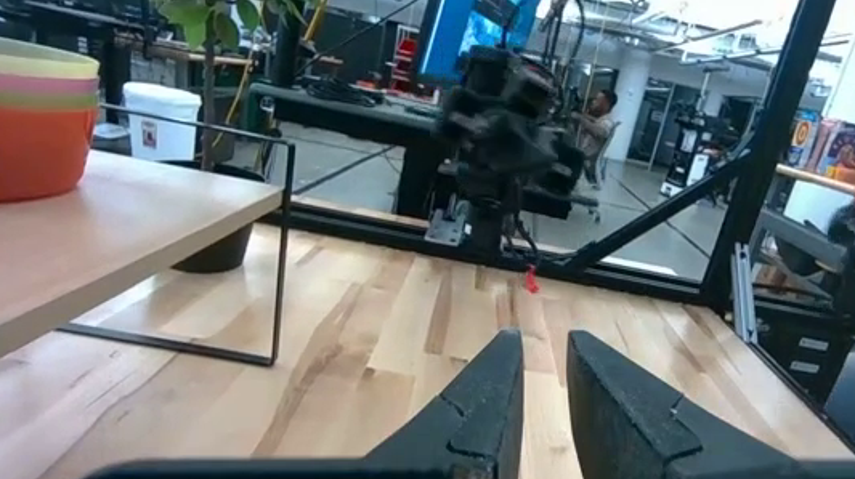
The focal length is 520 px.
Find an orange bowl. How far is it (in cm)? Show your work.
Location: (36, 138)
Opposite edges: (38, 109), (38, 197)
Size in the image = 197 - 109 = 88 px
Physical size ≈ 4.4 cm
Depth = focal length * physical size / size in the image = 520 * 4.4 / 88 = 26.0 cm
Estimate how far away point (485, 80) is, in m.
0.642
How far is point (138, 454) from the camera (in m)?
0.310
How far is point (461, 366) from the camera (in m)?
0.484
